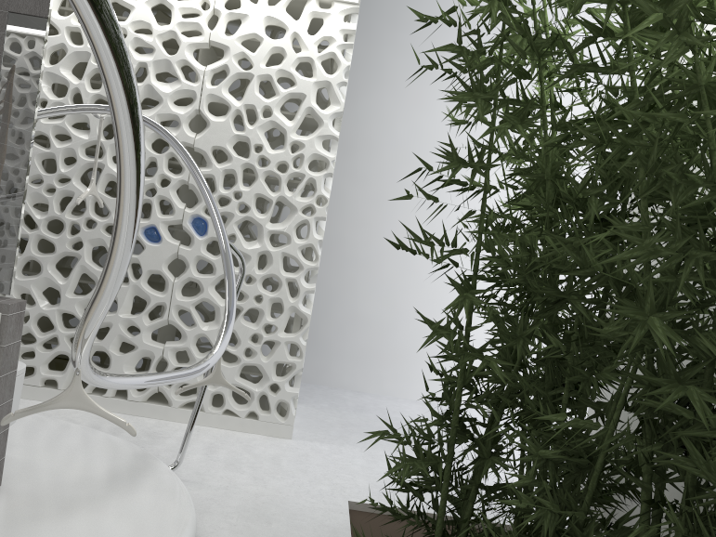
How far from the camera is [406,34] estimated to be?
8056 millimetres

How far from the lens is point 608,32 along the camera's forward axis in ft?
7.93

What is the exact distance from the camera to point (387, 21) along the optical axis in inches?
317

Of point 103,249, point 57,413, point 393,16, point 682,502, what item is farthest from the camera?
point 393,16

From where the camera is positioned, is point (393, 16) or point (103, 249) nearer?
point (103, 249)

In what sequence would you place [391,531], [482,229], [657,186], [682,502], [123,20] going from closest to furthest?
[657,186] < [682,502] < [482,229] < [391,531] < [123,20]

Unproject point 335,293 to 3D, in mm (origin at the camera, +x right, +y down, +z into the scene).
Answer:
(-221, 244, 8134)

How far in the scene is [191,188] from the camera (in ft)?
19.1

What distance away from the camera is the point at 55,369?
21.2 ft

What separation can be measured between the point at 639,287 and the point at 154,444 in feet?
12.1

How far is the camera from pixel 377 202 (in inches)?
319

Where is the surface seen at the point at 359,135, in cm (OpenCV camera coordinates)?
(2, -130, 808)

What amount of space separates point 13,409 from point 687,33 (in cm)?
343

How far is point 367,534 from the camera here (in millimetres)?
4373

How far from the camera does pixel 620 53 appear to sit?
322cm

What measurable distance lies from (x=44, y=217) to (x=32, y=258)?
12.0 inches

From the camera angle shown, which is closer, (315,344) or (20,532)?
(20,532)

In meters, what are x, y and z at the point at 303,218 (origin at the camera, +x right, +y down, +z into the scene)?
(-0.39, -0.35, 5.83)

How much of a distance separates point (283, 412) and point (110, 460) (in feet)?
6.40

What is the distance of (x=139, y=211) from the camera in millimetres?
1882

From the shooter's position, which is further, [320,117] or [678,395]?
[320,117]

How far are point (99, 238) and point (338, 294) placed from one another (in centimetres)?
291

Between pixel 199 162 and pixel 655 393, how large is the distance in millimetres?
5095
